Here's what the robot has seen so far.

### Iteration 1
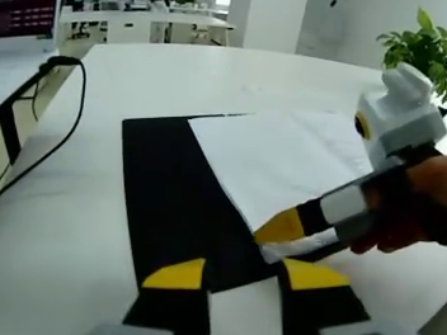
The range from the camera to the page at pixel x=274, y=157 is 37.6 centimeters.
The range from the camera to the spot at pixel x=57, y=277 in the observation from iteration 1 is 18.5 centimeters.
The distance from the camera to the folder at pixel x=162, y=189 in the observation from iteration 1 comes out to 29.8 centimeters.

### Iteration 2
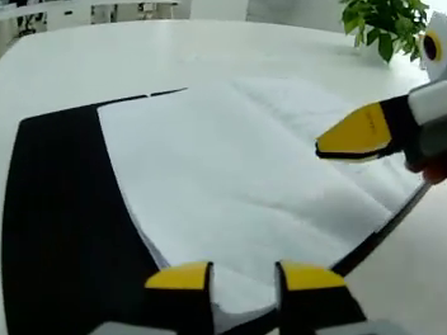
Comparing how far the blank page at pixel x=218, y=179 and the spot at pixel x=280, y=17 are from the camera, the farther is the spot at pixel x=280, y=17.
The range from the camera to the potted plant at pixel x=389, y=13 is 65.6 centimeters.
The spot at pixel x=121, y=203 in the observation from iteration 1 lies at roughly 27.1 centimeters from the camera.
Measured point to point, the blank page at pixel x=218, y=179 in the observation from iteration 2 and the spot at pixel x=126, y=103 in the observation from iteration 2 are 18.2 centimeters apart.
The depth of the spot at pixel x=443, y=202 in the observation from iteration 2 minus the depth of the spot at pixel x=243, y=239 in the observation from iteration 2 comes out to 4.6 centimeters.
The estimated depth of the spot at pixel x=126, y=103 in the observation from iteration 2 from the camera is 32.5 centimeters.
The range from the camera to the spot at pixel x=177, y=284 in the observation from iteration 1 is 9.4 centimeters.
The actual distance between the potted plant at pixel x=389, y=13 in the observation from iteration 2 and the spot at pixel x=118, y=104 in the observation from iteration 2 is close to 87.7 centimeters.
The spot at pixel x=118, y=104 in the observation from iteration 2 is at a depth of 32.1 centimeters.
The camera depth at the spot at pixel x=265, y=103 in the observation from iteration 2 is 34.6 centimeters.
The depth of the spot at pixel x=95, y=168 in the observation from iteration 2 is 22.6 centimeters.
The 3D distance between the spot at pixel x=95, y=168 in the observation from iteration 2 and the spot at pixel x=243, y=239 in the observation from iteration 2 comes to 14.6 centimeters.
